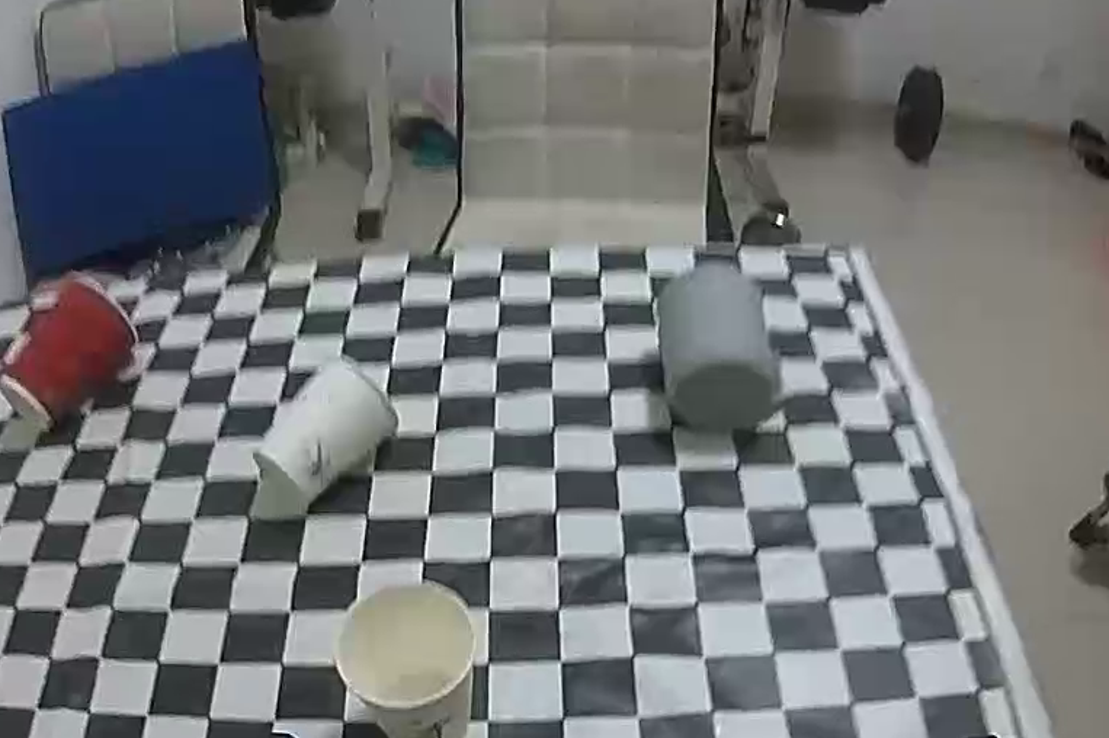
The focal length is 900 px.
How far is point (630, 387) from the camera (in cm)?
70.1
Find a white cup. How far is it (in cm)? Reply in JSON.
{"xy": [323, 440], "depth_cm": 58.4}
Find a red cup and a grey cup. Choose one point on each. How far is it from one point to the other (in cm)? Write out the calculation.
Red cup: pixel (67, 349), depth ≈ 62.6 cm
Grey cup: pixel (717, 365), depth ≈ 62.5 cm
Difference across the image ≈ 52.1 cm
Depth difference = 62.6 − 62.5 = 0.1 cm
Total distance = √(difference across the image² + depth difference²) = √(52.1² + 0.1²) = 52.1 cm
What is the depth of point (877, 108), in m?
2.56
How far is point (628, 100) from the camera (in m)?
1.29
